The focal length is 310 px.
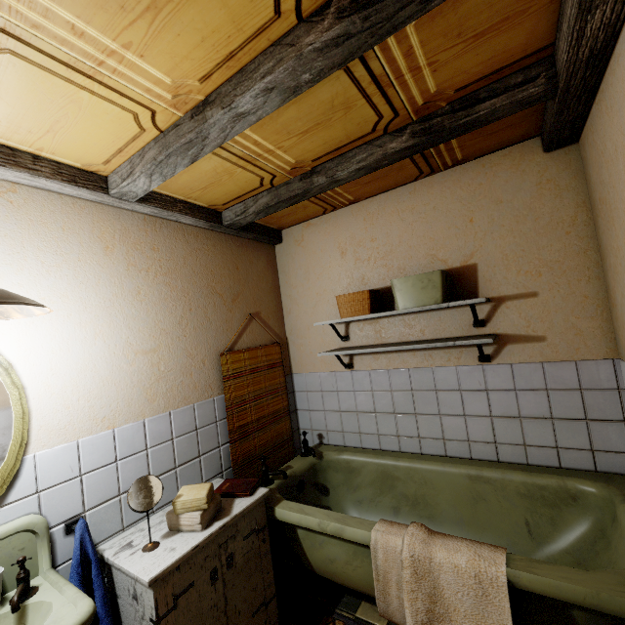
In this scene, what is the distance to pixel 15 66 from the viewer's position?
3.61 feet

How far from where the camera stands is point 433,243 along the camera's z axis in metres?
2.40

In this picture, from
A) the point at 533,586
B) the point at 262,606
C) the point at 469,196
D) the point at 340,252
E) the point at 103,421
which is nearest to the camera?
the point at 533,586

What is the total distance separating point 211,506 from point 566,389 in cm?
228

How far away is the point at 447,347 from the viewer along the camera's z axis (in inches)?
93.1

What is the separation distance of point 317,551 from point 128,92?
2.64m

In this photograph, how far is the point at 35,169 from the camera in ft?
5.11

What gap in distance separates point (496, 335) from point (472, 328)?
0.52 ft

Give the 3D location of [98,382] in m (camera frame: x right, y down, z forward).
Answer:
(-1.20, 0.39, 1.75)

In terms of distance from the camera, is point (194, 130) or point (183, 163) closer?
point (194, 130)

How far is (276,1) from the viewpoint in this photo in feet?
3.28

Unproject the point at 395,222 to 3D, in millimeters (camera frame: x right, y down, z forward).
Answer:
(684, -740, 2559)

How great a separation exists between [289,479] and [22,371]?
1828mm

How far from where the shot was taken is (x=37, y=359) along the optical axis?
5.06ft

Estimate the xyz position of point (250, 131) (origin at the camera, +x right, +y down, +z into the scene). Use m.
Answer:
(-0.32, -0.93, 1.61)

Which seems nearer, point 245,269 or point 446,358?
point 446,358

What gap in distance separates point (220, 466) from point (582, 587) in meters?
2.06

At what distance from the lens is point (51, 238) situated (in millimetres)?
1660

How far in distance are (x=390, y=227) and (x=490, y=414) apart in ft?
5.26

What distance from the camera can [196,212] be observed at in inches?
92.4

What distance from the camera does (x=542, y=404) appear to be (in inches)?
81.0

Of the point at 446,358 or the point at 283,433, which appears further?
the point at 283,433

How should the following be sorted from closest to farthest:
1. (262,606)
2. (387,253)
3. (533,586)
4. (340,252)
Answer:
1. (533,586)
2. (262,606)
3. (387,253)
4. (340,252)
